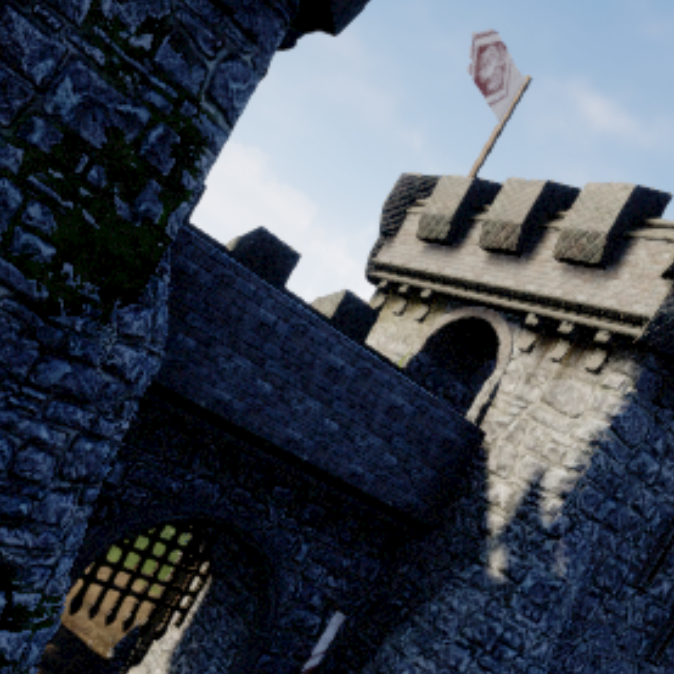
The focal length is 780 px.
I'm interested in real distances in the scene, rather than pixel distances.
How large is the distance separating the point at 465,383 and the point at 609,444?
260 inches

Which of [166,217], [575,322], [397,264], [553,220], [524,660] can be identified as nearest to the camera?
[166,217]

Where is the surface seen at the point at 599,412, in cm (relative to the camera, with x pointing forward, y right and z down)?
(1672, 543, 168)

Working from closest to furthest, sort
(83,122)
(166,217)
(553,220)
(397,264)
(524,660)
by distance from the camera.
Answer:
(83,122), (166,217), (524,660), (553,220), (397,264)

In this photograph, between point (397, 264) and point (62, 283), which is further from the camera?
point (397, 264)

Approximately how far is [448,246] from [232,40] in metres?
12.5

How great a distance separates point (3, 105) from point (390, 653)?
43.5 ft

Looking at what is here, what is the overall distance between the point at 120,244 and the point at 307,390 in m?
6.25

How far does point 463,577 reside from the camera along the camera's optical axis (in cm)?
1669

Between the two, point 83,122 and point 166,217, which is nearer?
point 83,122

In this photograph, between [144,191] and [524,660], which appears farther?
[524,660]

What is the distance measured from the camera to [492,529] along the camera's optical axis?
55.9 ft

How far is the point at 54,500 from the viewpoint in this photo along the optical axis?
32.8ft

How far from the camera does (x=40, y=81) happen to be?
9346mm

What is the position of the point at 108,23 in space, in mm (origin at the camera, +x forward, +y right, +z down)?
(9661, -2747, -3639)

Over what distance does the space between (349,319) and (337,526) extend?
5960mm

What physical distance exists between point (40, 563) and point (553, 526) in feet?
34.9

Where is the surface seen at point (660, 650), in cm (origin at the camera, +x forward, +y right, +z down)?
(1935, 809, 796)

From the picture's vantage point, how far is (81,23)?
374 inches

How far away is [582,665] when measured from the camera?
58.6ft

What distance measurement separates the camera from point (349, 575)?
1779 centimetres

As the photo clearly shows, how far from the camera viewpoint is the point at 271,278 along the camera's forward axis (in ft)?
61.5

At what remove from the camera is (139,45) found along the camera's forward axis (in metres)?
9.90
